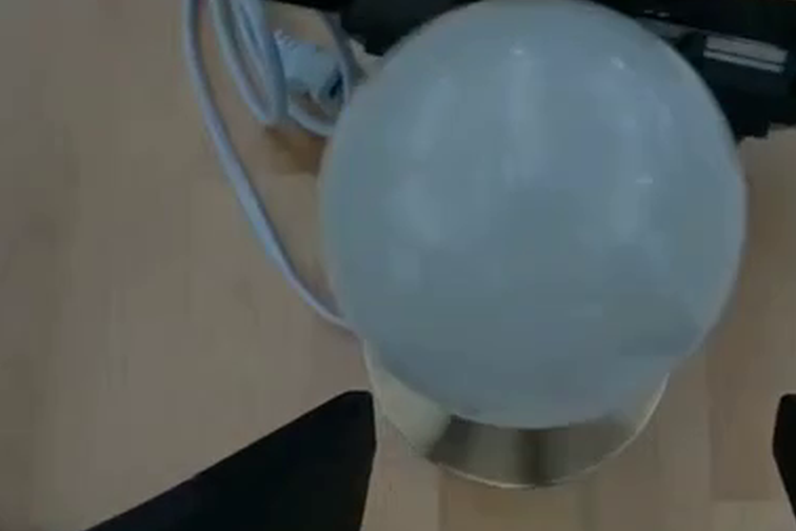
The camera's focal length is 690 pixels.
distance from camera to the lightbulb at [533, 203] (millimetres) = 87
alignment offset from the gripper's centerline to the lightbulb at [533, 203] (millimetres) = 7 left, 37 up
